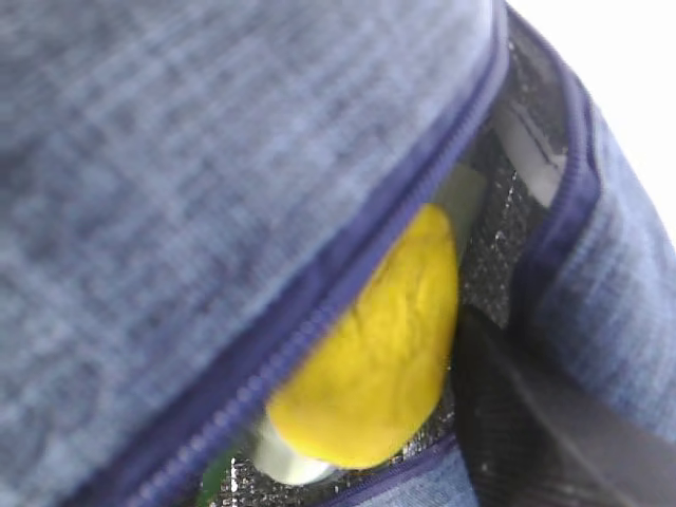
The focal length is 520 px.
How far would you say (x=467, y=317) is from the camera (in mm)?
113

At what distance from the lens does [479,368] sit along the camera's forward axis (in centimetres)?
10.3

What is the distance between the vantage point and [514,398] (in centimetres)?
8.6

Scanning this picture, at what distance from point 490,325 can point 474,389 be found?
0.52 inches

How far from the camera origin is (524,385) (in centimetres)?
8.6

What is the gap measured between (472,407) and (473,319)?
18 mm

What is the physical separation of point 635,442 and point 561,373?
0.020 meters

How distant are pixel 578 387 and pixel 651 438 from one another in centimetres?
1.6

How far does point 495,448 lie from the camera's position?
0.314 feet

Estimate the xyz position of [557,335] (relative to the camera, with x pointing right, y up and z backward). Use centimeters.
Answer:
(3.7, -1.7, -9.0)

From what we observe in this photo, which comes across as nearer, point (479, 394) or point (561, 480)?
point (561, 480)

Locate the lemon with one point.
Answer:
[372, 350]

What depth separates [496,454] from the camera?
0.095m

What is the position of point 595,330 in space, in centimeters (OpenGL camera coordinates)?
(4.3, -1.6, -8.8)

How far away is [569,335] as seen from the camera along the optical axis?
8.9 centimetres

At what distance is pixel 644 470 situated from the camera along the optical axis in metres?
0.062
